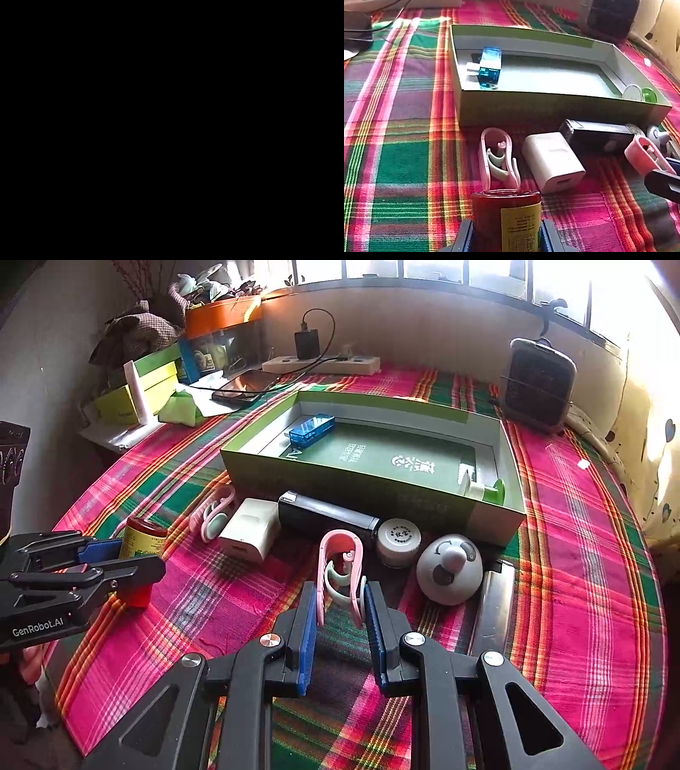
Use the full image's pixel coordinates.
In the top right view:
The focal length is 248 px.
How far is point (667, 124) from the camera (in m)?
0.273
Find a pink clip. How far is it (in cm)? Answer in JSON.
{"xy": [499, 154], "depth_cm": 16.9}
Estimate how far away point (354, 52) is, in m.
0.241
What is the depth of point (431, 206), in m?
0.148
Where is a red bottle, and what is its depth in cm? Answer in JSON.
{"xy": [508, 235], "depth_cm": 9.8}
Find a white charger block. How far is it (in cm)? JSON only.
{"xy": [553, 163], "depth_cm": 16.3}
